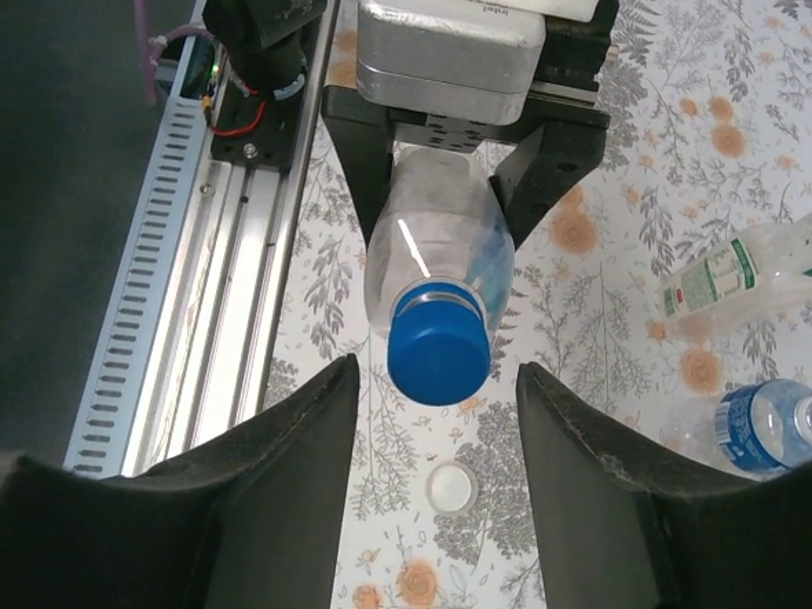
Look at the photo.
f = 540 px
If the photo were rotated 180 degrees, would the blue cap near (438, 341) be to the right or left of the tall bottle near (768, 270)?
Right.
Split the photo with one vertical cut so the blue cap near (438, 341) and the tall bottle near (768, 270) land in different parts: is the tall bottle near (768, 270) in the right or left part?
Right.
